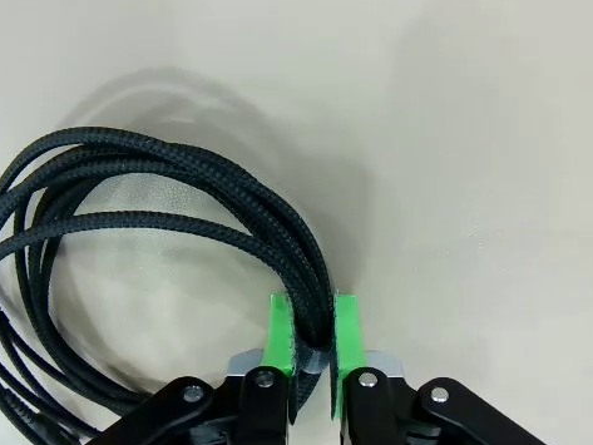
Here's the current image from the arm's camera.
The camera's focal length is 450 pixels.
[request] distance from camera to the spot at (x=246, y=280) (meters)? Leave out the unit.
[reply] 0.156
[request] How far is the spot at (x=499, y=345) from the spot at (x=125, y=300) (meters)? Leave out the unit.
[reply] 0.144
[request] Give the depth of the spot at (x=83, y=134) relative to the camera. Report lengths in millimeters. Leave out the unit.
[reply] 119
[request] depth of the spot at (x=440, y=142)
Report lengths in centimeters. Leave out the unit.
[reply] 13.6
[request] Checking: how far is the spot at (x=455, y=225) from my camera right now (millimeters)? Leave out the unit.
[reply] 146
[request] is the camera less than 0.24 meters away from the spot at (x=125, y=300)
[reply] Yes.
